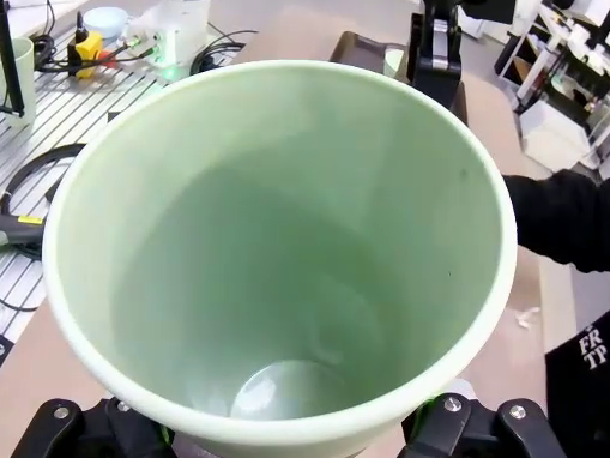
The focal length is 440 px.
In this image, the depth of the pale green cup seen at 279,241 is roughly fifteen centimetres.
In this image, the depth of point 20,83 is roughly sixty-one centimetres.
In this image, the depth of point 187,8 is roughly eighty centimetres.
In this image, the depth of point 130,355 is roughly ten centimetres.
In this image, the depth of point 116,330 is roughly ten centimetres.
